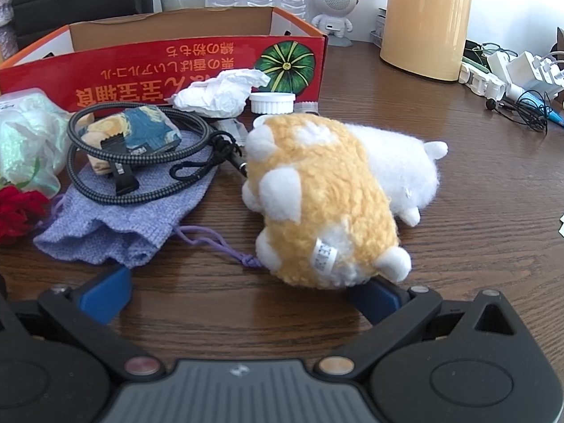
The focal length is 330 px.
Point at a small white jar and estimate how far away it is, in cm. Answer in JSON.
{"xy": [272, 103], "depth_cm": 27.5}
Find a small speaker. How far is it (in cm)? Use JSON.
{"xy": [335, 2], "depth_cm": 50.3}
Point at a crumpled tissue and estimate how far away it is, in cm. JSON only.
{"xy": [221, 91], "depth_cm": 25.4}
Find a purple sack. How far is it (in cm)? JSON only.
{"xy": [133, 217], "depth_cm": 16.4}
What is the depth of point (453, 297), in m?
0.14
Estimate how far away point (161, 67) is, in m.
0.28
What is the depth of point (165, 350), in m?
0.13
